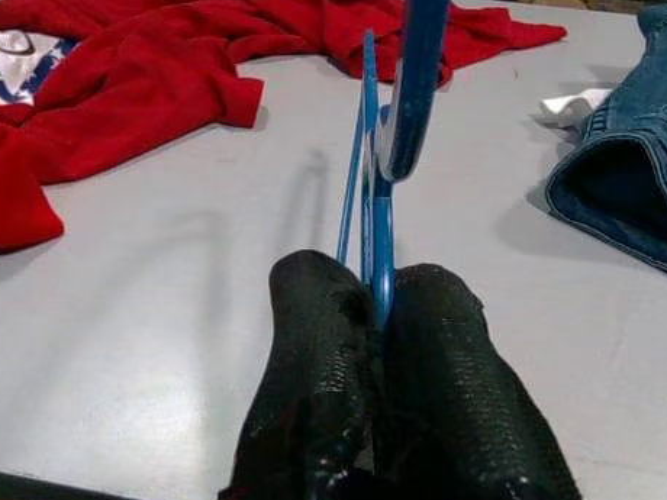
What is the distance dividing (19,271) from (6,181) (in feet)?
0.13

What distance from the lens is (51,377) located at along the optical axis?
20.7cm

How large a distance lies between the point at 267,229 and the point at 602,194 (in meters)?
0.18

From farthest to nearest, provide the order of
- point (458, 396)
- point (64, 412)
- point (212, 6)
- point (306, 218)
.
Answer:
point (212, 6) → point (306, 218) → point (64, 412) → point (458, 396)

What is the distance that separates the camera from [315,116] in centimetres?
39.8

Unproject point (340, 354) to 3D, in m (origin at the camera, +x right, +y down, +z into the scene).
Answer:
(0.001, 0.012, 0.071)

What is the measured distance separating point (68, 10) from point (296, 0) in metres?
0.21

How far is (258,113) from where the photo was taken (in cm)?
39.5

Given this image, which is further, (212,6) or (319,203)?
(212,6)

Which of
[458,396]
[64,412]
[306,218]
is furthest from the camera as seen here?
[306,218]

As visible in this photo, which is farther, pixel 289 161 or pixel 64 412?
pixel 289 161

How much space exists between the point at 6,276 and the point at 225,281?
0.09m

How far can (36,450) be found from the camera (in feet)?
0.60

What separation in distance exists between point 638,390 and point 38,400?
0.712 ft

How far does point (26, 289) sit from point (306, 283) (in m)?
0.20

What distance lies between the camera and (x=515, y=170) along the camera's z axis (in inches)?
14.14

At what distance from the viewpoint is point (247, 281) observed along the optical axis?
10.05 inches

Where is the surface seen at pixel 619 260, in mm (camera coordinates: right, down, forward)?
(143, 5, 292)

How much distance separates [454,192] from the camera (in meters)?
0.33

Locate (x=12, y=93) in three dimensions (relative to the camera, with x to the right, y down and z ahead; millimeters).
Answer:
(-192, -94, 344)

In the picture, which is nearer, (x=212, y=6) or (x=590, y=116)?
(x=590, y=116)

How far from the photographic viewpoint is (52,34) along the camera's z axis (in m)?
0.40

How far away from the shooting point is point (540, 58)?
54.4 cm
